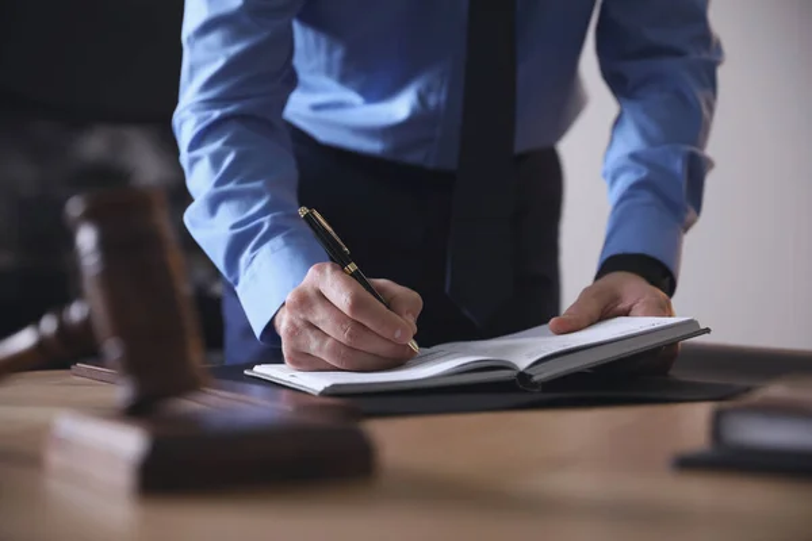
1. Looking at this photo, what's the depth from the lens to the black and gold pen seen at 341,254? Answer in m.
Approx. 1.15 m.
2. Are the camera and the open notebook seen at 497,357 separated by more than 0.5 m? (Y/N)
Y.
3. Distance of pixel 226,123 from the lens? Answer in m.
Approx. 1.31 m.
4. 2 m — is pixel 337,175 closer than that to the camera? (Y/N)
Y.
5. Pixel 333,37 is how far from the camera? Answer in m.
Approx. 1.40 m.
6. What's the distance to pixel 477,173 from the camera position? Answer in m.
Approx. 1.37 m.
